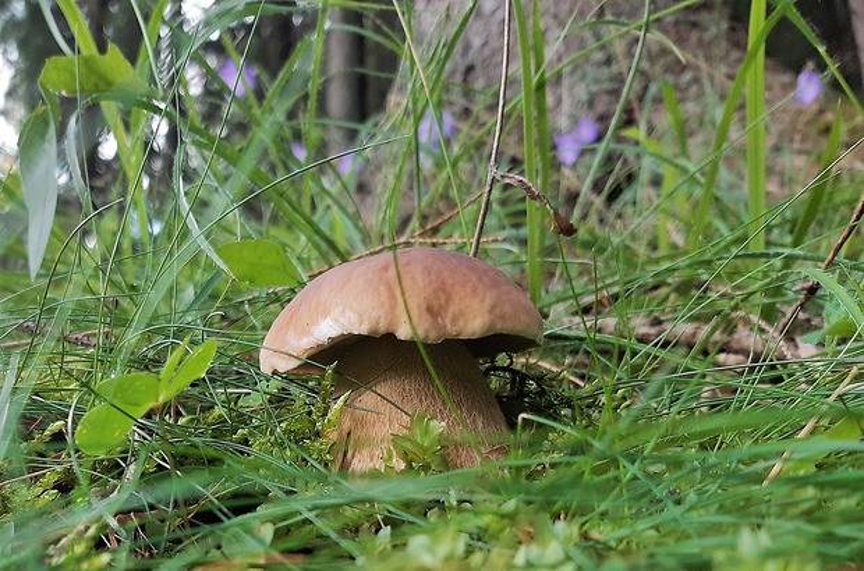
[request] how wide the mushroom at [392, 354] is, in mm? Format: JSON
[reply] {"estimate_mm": 107}
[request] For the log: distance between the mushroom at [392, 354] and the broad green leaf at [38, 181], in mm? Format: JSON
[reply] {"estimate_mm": 150}
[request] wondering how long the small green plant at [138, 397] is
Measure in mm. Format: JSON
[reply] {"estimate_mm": 55}
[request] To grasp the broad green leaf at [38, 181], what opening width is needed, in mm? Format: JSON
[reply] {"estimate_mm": 12}
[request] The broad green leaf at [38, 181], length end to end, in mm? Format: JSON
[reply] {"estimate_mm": 61}
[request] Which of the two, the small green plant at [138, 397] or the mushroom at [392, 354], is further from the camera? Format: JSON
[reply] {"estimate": "mushroom"}
